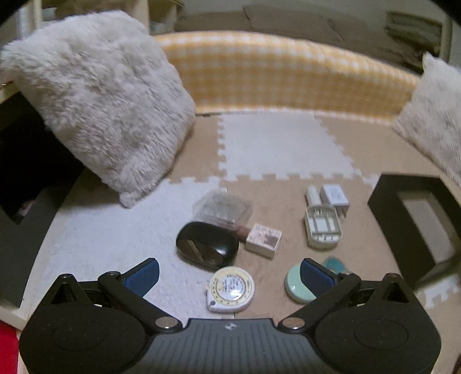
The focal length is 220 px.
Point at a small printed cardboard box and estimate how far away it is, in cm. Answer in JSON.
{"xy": [264, 240], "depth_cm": 26.5}
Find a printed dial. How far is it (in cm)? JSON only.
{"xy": [231, 289], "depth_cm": 22.7}
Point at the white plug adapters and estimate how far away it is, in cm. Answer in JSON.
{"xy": [324, 219], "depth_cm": 28.7}
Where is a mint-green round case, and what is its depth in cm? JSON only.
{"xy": [294, 283], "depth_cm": 23.1}
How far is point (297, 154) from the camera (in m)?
0.429
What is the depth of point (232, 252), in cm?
25.2
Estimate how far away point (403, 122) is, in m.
0.508
